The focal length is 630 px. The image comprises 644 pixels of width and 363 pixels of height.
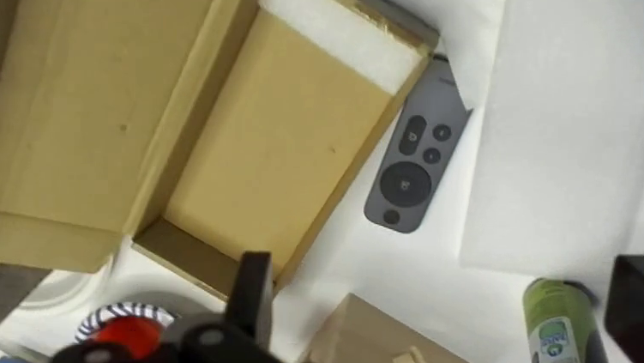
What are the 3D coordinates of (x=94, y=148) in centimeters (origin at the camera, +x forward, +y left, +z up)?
(44.3, 16.0, 2.3)

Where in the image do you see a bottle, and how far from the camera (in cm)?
(562,356), 41.3 cm

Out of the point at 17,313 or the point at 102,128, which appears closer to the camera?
the point at 102,128

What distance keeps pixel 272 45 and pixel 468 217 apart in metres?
0.20

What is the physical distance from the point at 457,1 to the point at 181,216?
27.9cm

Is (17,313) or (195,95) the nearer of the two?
(195,95)

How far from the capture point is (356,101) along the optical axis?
0.46m

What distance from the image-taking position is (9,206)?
0.46m

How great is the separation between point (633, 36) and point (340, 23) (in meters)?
0.18

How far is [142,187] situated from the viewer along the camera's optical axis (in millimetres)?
473

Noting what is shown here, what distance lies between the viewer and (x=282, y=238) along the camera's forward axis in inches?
20.48

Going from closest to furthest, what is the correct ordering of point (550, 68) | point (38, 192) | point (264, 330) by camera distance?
point (264, 330) < point (550, 68) < point (38, 192)

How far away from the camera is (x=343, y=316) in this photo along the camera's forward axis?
20.11 inches

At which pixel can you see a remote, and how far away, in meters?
[412,157], 0.466 meters

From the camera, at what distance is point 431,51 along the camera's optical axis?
0.39 metres

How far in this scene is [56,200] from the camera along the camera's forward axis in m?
0.46

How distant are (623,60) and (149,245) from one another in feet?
1.21

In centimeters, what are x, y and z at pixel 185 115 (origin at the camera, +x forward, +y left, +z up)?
(44.4, 9.6, 4.6)

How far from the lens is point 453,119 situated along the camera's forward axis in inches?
17.67
